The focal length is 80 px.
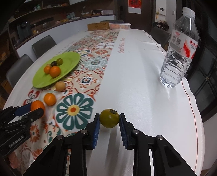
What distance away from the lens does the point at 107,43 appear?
406 millimetres

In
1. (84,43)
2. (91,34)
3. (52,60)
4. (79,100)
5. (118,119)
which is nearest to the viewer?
(118,119)

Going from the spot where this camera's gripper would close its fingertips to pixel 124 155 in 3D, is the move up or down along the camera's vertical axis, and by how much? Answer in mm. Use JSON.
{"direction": "down", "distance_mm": 68}

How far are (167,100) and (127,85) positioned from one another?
0.110m

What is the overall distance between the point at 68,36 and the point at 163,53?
1.699 meters

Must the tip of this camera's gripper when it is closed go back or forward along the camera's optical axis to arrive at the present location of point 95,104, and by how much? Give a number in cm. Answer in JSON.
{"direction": "forward", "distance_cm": 4.5}

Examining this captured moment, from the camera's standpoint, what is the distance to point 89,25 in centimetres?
73.7

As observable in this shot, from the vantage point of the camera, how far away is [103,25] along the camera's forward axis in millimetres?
727

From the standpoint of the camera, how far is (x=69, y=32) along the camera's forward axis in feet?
3.965

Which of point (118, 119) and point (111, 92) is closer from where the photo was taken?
point (118, 119)

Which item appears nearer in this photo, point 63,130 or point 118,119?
point 118,119

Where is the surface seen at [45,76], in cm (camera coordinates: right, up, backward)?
(-25.1, 6.5, -24.9)

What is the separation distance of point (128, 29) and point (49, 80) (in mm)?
943

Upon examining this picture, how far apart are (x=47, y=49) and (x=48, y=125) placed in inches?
46.11

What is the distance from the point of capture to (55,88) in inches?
7.47

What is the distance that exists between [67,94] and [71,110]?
0.052m

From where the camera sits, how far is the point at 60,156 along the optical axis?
4.2cm

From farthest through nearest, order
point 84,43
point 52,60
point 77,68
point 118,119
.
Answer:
point 84,43 → point 52,60 → point 77,68 → point 118,119

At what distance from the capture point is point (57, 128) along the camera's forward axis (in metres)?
0.138

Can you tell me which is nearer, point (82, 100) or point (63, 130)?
point (63, 130)

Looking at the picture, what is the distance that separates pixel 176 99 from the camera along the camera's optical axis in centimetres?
16.8

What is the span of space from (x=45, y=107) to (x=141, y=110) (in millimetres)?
234

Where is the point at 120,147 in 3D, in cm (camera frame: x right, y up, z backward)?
(1.8, -9.1, -11.9)

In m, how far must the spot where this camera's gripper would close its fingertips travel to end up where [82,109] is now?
0.069

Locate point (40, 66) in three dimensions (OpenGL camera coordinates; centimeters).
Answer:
(-38.7, 15.1, -33.1)

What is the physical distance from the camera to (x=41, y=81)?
22.3 cm

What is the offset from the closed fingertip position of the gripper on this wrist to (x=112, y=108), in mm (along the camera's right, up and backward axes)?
(4, 6, -37)
